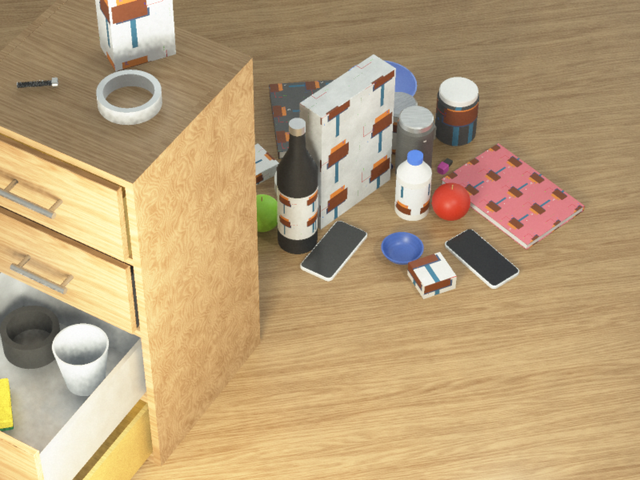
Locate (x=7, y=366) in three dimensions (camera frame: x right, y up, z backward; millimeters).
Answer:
(-514, -207, -2802)

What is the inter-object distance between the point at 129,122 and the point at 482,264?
954mm

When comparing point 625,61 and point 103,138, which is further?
point 625,61

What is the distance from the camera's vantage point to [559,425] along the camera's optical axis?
295.4 centimetres

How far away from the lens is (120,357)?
2.817 metres

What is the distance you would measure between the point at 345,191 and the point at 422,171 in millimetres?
157

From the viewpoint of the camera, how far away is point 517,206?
10.833ft

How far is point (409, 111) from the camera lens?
3.282 meters

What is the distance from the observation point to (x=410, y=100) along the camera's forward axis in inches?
132.66

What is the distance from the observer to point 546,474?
2882 millimetres

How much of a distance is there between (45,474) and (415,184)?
3.284 feet

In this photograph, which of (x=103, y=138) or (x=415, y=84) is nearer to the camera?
(x=103, y=138)

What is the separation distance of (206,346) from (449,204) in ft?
2.071

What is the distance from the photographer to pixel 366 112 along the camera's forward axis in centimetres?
316.7

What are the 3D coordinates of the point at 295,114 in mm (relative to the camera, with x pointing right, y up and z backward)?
(-50, 257, -3473)

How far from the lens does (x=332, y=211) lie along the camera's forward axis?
128.76 inches

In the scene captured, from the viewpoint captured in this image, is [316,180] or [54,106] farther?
[316,180]
